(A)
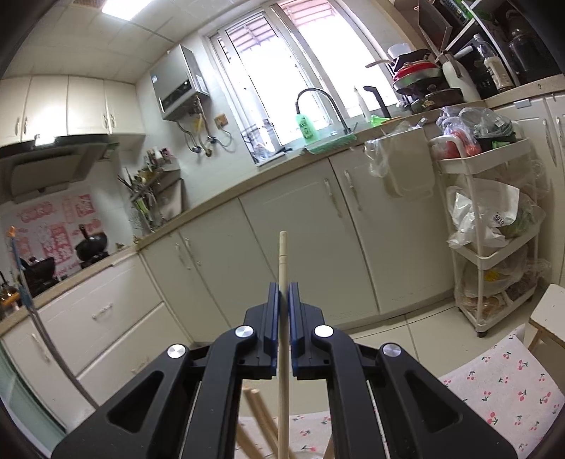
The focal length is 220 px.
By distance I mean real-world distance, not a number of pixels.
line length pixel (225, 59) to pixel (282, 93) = 61 cm
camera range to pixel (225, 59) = 124 cm
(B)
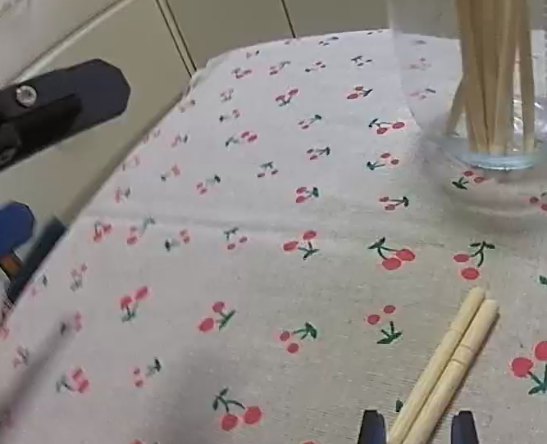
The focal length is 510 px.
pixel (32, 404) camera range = 19 cm
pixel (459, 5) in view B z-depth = 15 cm
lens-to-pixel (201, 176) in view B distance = 27 cm
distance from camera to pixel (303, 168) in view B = 24 cm
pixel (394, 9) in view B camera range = 17 cm
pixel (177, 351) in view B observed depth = 18 cm
